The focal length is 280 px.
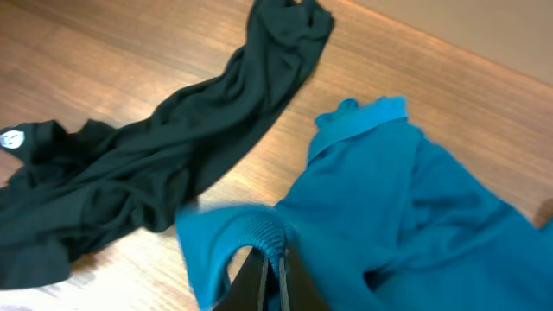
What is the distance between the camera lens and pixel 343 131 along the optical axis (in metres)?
0.358

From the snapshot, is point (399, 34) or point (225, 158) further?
point (399, 34)

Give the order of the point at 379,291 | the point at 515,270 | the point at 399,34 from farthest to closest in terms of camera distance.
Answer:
the point at 399,34 > the point at 515,270 > the point at 379,291

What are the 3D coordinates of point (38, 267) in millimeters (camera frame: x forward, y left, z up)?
(299, 258, -120)

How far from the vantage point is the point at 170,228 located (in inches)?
13.95

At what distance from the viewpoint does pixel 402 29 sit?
18.96 inches

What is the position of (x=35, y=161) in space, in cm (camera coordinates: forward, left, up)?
(30.3, 26.4, -0.5)

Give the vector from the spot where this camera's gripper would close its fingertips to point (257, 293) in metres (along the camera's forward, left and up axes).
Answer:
(-0.033, 0.003, 0.003)

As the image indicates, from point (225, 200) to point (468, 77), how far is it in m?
0.443

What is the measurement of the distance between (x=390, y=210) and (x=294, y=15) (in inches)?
12.42

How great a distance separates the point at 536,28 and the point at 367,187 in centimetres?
34.7

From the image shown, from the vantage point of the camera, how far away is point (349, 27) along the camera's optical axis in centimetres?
47.4

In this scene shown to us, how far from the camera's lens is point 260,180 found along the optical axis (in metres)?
0.382

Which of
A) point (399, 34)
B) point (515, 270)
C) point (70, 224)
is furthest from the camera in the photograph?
point (399, 34)

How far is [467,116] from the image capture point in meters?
0.441

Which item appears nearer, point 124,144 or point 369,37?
point 124,144

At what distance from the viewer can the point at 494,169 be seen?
41.7 centimetres

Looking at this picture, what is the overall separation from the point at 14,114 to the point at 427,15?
0.636 m

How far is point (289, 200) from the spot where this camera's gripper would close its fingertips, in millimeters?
250

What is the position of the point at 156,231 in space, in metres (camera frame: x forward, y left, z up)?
(0.328, 0.141, -0.089)

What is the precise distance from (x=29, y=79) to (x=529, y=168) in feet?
2.466

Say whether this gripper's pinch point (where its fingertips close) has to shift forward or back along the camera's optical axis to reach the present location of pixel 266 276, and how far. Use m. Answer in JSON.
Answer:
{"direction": "back", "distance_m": 0.023}

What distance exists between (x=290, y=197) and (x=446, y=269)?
20.9 centimetres

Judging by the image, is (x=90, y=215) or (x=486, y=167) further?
(x=486, y=167)

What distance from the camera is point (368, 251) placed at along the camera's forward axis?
32.1cm

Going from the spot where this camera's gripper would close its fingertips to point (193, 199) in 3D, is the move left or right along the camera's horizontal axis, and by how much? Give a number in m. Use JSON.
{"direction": "left", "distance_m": 0.109}

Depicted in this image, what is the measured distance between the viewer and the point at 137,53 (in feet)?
1.396
